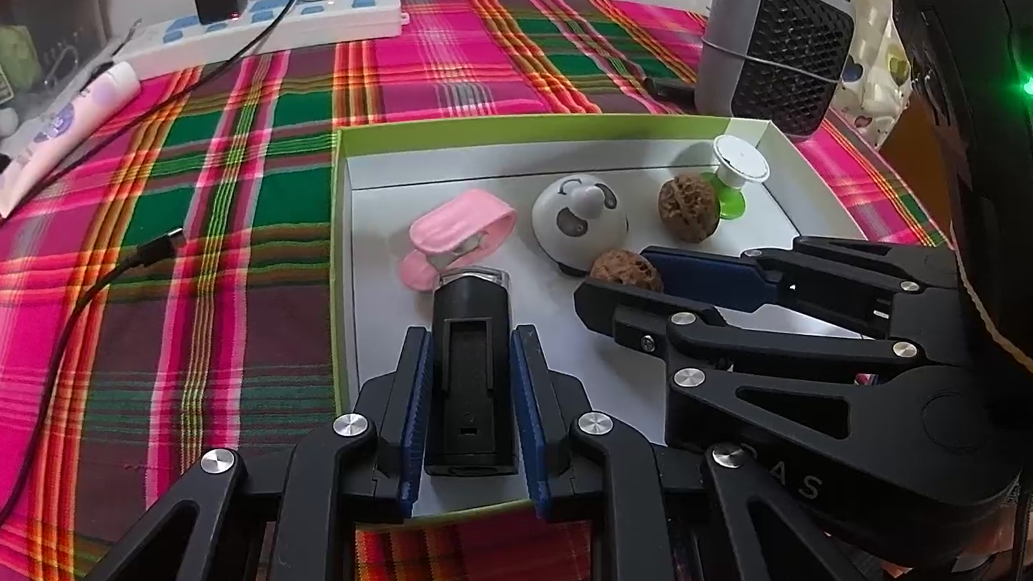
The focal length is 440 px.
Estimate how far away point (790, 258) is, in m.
0.120
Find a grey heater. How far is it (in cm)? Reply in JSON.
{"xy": [777, 42], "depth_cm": 19.9}
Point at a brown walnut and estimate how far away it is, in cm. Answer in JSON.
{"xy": [624, 269], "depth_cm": 14.8}
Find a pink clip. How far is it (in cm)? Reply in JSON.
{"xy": [460, 232], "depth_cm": 15.1}
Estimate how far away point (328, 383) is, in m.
0.135
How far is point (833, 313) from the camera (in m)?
0.105
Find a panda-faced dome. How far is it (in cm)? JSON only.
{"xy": [580, 216], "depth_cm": 16.7}
